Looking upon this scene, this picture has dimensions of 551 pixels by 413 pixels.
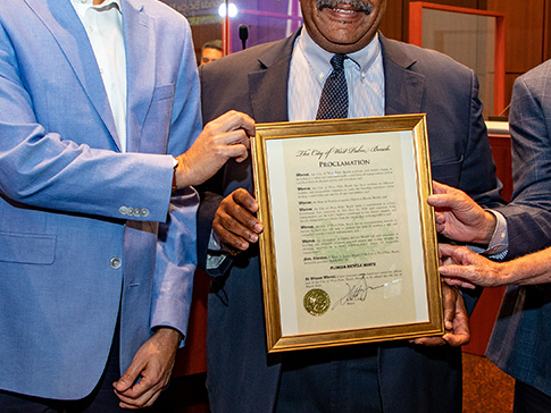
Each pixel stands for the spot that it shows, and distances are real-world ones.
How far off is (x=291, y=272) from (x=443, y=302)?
35cm

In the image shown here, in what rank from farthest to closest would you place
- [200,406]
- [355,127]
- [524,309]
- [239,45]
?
[239,45] > [200,406] > [524,309] > [355,127]

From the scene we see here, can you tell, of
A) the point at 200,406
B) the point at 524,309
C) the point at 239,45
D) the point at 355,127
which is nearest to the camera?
the point at 355,127

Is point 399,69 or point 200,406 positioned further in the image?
point 200,406

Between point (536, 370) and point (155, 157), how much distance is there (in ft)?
3.56

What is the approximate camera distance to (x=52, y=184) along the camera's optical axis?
1.69 meters

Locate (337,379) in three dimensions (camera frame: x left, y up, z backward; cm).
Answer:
(-13, -37, -190)

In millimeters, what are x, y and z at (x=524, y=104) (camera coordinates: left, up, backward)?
(-632, 258, -2253)

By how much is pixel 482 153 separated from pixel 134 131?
781mm

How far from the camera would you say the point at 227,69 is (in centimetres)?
208

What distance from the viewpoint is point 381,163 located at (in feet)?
5.84

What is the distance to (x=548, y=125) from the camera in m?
2.19

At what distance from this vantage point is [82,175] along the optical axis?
5.54ft

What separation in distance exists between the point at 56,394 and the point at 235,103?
729mm

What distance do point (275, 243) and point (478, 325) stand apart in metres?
2.85

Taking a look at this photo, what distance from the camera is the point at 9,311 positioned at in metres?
1.78

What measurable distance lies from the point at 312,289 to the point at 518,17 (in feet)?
24.6

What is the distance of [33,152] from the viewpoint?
1.68m

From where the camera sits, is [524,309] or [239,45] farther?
[239,45]

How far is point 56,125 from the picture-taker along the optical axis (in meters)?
1.79

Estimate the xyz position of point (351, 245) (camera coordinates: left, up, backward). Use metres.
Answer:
(-0.15, -0.08, -1.77)

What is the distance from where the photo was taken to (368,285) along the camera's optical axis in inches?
69.9

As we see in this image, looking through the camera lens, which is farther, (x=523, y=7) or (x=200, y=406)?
(x=523, y=7)
